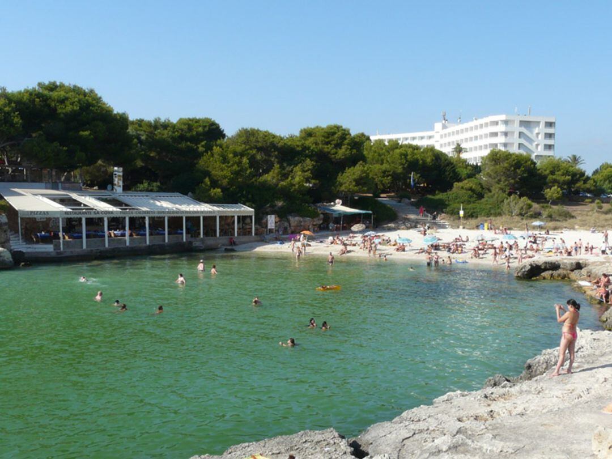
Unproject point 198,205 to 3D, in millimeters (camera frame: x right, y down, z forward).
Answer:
(-8913, -1942, 41875)

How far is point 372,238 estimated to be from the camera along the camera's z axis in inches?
1606

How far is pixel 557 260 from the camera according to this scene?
30.2m

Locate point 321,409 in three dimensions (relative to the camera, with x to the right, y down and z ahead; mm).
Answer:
(351, 4067, 11430)

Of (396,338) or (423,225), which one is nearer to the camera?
(396,338)

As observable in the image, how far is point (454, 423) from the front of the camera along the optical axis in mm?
8812

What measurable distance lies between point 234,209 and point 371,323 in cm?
2581

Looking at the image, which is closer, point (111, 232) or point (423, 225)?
point (111, 232)

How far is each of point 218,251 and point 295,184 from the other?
40.8 ft

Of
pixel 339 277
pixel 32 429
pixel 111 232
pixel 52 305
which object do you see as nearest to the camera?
pixel 32 429

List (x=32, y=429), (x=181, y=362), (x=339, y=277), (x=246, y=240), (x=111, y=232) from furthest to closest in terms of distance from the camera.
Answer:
(x=246, y=240) → (x=111, y=232) → (x=339, y=277) → (x=181, y=362) → (x=32, y=429)

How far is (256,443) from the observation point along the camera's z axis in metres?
8.74

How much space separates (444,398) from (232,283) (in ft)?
55.0

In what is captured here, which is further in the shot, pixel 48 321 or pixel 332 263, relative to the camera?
pixel 332 263

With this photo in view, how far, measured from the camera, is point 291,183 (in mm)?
48688

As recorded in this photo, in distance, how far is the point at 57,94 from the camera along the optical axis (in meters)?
40.2

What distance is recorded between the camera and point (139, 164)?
50.1 metres

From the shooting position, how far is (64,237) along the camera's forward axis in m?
33.6

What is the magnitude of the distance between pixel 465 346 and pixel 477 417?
749 centimetres

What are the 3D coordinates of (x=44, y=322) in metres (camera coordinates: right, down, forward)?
(-9.35, 3.33, 18.12)

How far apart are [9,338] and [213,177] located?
30.9m

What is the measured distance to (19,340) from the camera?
630 inches

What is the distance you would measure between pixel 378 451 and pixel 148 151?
45.6 metres
